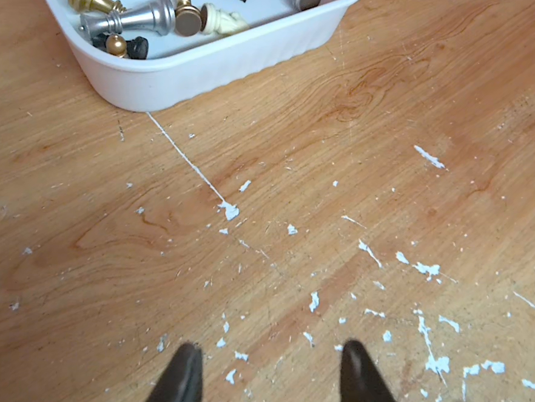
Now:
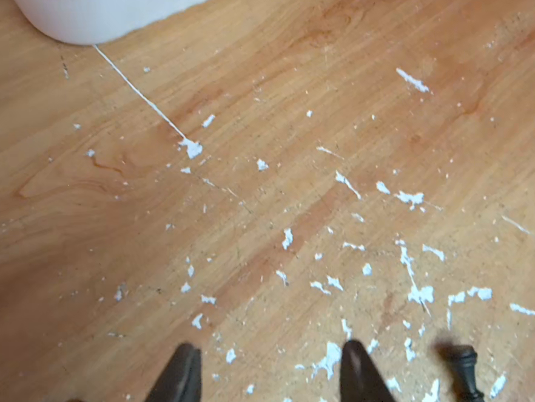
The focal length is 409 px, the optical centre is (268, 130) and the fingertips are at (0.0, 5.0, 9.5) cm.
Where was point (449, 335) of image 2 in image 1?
out of view
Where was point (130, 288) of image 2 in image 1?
[171, 340]
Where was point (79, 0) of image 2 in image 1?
[139, 78]
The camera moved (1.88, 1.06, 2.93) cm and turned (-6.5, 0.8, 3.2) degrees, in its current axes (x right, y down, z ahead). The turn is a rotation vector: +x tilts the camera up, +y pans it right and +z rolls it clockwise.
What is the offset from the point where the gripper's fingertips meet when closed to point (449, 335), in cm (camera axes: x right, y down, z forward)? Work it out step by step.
Same point in image 1: out of view, so can't triangulate
Depth ≈ 23.2 cm
Right of the camera ≈ 10.3 cm
Down from the camera ≈ 10.9 cm
From the fingertips = (right, down, depth) − fingertips = (10.3, 10.9, 23.2) − (0.0, 5.0, 9.5) = (10.3, 5.9, 13.7) cm
Is that point where the fingertips would close? no
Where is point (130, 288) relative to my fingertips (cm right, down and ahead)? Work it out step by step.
Same point in image 1: (171, 340)
Lens distortion: small
With the camera's turn undone = (171, 340) rotated by (6.5, -0.8, -3.2) degrees = (180, 290)
Shift in x = 180 − 130 = 50 px
Pixels from centre = 180 − 268 = -88 px
Depth = (focal length × move right − pixels from centre × move ahead) / shift = (409 × 1.88 − (-88) × 2.93) / 50 = (768.92 − (-257.84)) / 50 = 1026.76 / 50 = 20.5 cm
Right of the camera ≈ -6.9 cm
Down from the camera ≈ 7.5 cm
From the fingertips = (right, down, depth) − fingertips = (-6.9, 7.5, 20.5) − (0.0, 5.0, 9.5) = (-6.9, 2.5, 11.0) cm
Is that point where the fingertips would close? no
